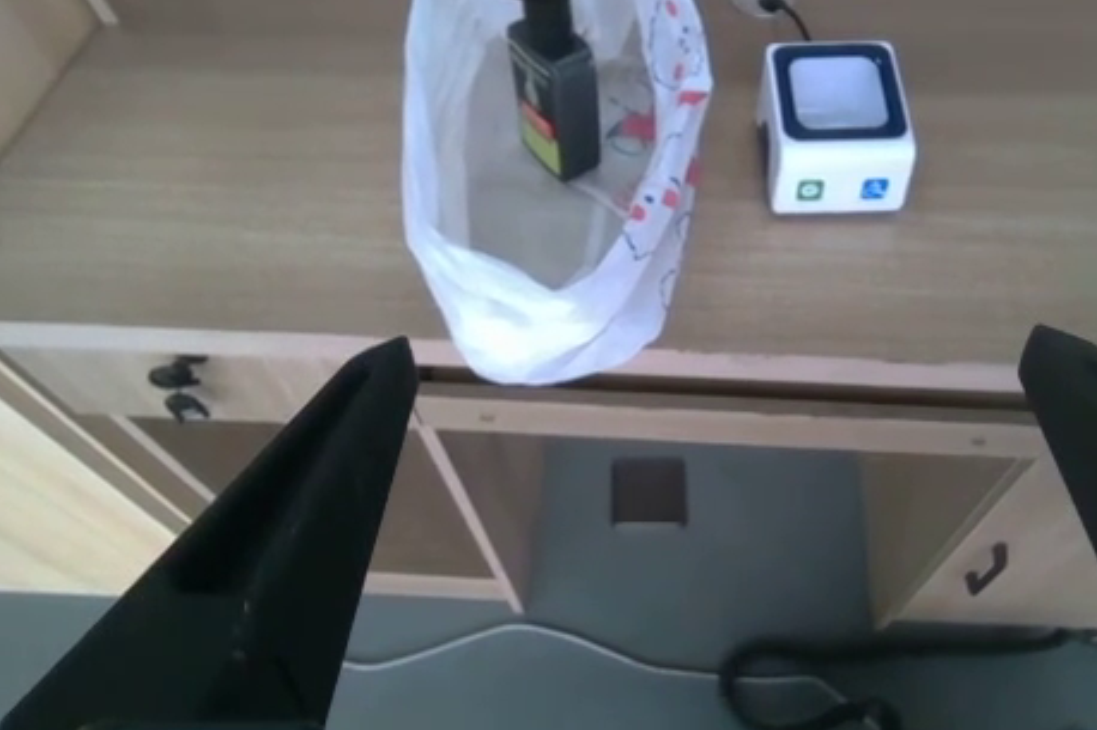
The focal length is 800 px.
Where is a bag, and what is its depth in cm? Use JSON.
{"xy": [549, 257], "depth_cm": 53.3}
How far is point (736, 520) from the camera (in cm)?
119.6
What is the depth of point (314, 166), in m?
0.590
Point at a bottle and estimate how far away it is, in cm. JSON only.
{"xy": [549, 51], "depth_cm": 50.1}
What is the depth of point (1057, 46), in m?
0.664
